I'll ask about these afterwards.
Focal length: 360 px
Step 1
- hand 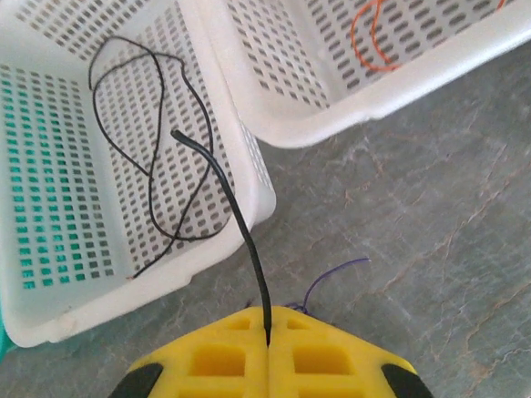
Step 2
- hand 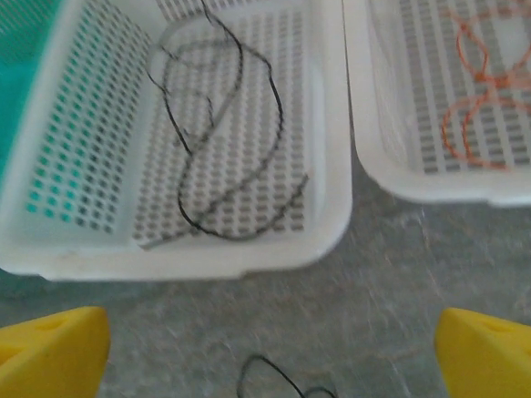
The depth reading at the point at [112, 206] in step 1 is 393 mm.
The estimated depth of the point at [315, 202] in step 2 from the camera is 296 mm.
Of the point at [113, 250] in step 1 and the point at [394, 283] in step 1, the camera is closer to the point at [394, 283] in step 1.
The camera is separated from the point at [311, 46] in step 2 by 357 mm.
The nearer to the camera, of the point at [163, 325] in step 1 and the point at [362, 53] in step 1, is the point at [362, 53] in step 1.
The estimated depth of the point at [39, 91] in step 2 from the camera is 308 mm.
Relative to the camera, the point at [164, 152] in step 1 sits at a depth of 364 mm.
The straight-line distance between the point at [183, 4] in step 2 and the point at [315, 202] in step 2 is 289 mm.
